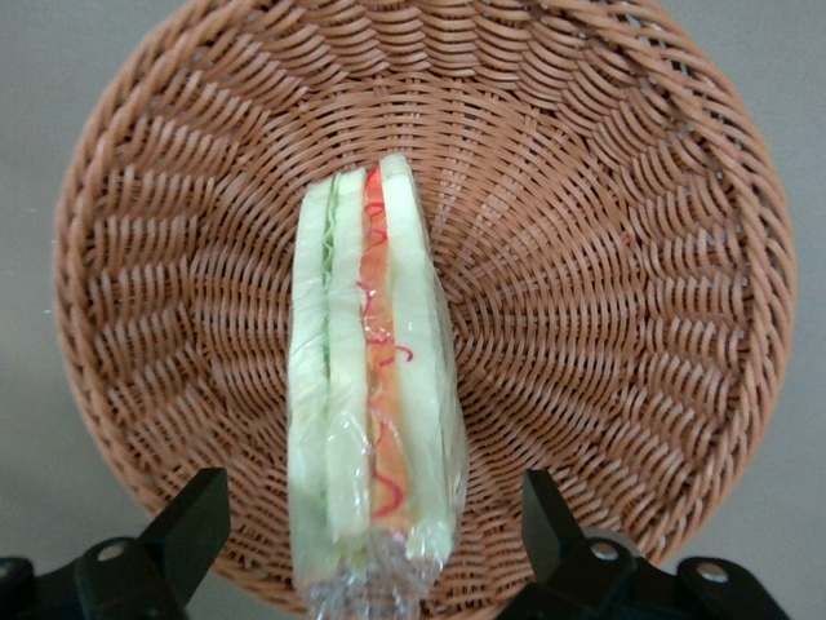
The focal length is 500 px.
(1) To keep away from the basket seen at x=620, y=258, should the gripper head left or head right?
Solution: left
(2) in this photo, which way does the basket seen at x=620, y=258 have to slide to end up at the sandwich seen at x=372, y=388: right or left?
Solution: left
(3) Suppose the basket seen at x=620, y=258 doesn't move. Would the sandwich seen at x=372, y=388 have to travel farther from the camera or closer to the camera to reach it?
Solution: farther
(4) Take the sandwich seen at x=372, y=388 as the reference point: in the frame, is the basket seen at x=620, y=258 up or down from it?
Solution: up
